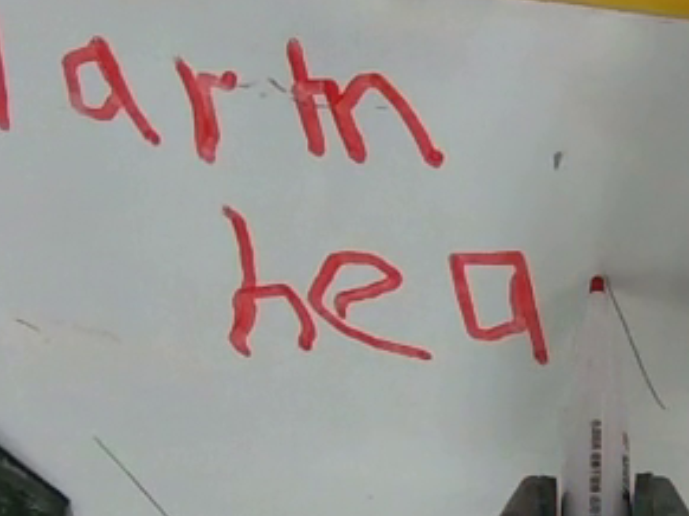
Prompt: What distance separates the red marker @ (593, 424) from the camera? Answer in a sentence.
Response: From the lens, the red marker @ (593, 424) is about 130 mm away.

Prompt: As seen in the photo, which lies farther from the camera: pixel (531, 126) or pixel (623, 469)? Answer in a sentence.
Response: Of pixel (531, 126) and pixel (623, 469), the one with the larger depth is pixel (531, 126).

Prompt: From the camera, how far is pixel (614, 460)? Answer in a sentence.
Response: Pixel (614, 460) is at a depth of 123 mm.

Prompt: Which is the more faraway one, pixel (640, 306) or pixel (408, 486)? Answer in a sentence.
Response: Comparing pixel (408, 486) and pixel (640, 306), the more distant object is pixel (408, 486).

